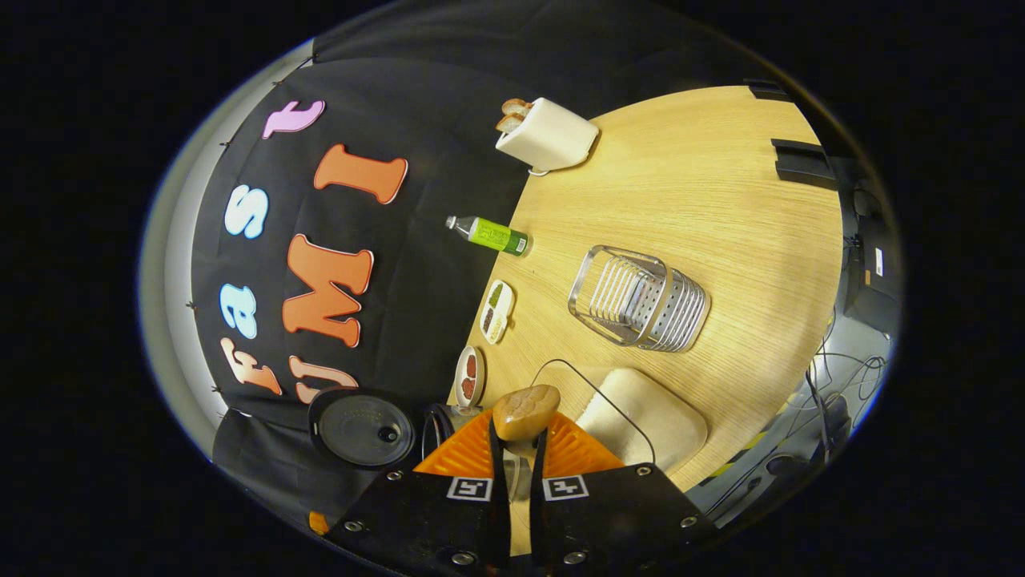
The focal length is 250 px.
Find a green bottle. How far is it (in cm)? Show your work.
Position in the image: (482, 231)
Endpoints: (446, 220), (528, 247)
Size in the image = sqrt((528 - 446)^2 + (247 - 220)^2) = 86 px
True size ≈ 20.2 cm
Distance from the camera = focal length * true size / size in the image = 250 * 20.2 / 86 = 58.7 cm
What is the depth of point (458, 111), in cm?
61.9
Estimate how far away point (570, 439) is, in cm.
10.0
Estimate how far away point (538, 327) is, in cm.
49.1
